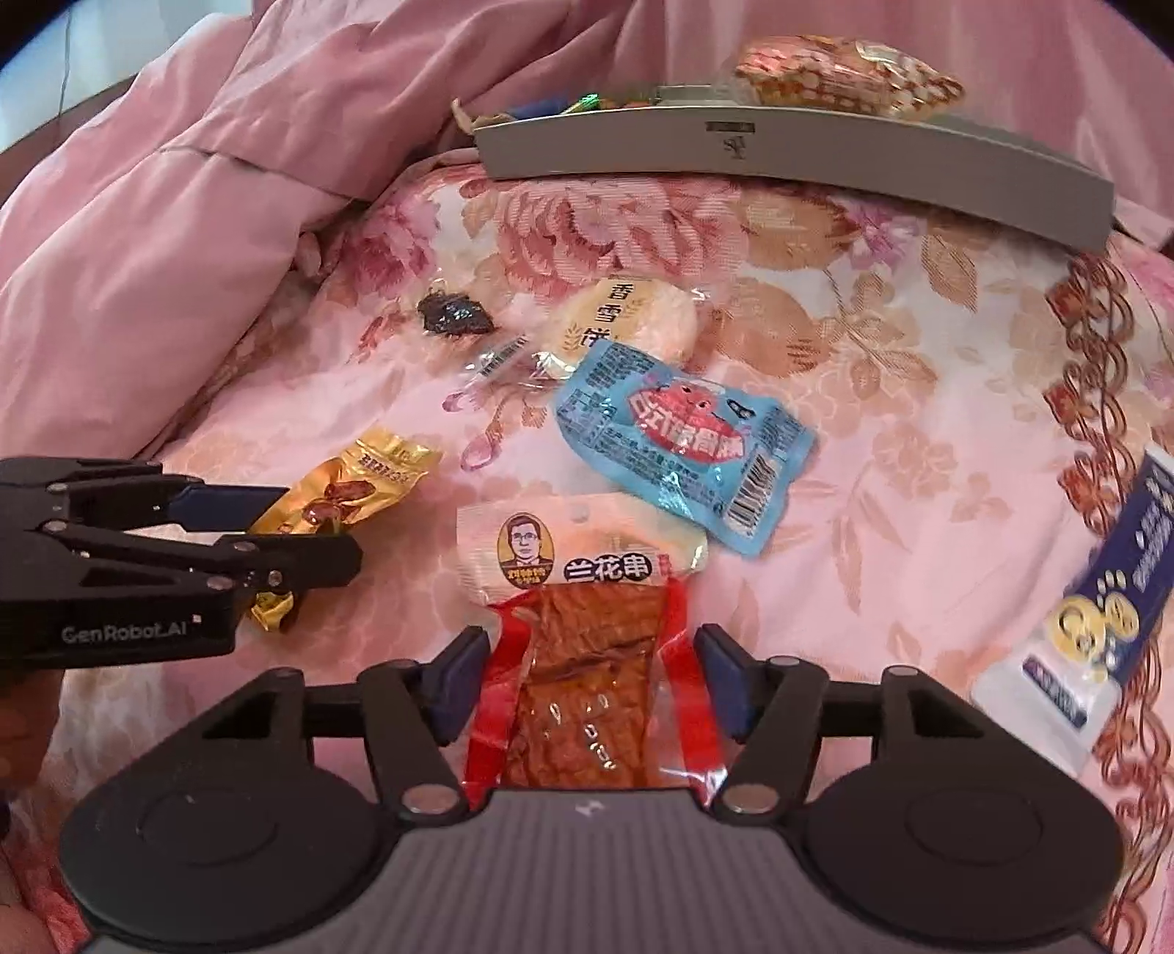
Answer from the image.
Which sits closer to the camera, the blue packet near (706, 452) or the red spicy strip packet near (682, 746), in this frame? -> the red spicy strip packet
Calculate the distance from the red spicy strip packet near (682, 746) to the blue packet near (706, 452). (in cm) -> 10.0 centimeters
How far does the blue packet near (706, 452) extend at its longest? (in cm) -> 8.7 centimeters
